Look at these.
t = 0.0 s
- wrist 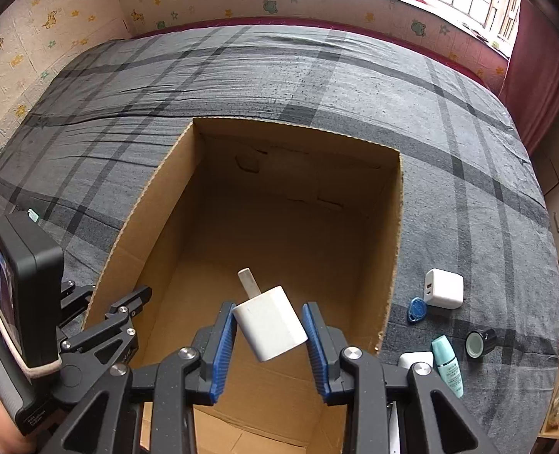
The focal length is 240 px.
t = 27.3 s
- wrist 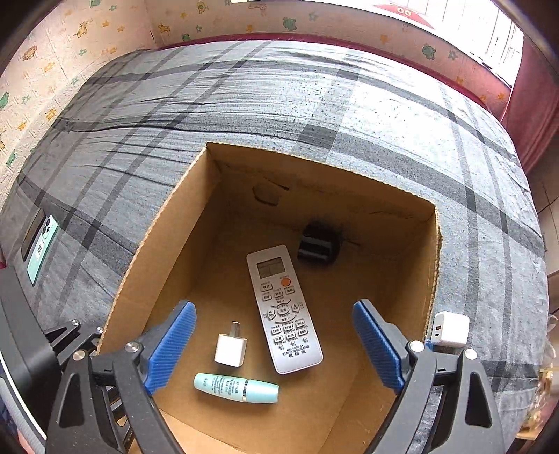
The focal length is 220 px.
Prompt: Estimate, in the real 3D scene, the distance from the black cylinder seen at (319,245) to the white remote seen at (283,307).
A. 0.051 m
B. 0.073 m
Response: B

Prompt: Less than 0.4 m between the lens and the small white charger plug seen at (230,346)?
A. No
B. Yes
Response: B

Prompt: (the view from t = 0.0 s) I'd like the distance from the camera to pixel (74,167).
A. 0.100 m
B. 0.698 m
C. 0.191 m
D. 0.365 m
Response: D

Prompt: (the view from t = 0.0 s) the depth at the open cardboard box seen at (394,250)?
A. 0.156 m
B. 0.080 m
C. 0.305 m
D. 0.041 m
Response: A

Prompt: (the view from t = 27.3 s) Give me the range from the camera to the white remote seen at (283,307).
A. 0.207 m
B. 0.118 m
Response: A

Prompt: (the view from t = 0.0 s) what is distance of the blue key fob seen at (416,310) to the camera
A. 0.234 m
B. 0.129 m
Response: A

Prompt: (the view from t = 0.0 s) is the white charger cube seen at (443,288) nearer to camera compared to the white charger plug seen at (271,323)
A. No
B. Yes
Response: A

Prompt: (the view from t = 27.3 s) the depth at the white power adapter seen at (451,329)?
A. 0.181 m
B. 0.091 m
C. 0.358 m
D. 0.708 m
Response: A

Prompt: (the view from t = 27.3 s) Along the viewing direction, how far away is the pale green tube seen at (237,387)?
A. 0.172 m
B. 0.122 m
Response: A

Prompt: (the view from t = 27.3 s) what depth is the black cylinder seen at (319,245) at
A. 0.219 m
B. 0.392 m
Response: A

